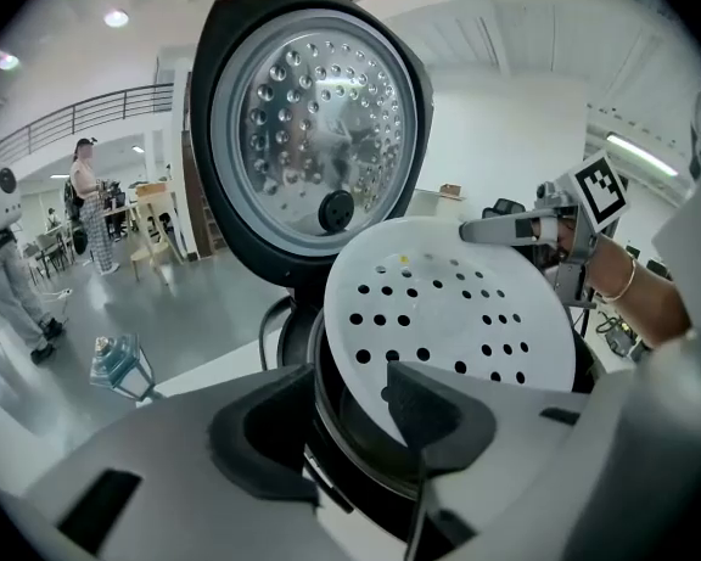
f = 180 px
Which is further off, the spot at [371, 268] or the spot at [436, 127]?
the spot at [436, 127]
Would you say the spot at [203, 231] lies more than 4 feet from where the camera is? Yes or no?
yes
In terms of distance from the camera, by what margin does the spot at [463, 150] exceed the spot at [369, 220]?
5.0 feet
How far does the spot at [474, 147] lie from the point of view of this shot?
5.5 feet
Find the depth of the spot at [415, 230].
0.5 feet
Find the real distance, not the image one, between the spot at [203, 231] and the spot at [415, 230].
7.1 feet
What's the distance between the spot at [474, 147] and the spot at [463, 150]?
0.5 feet
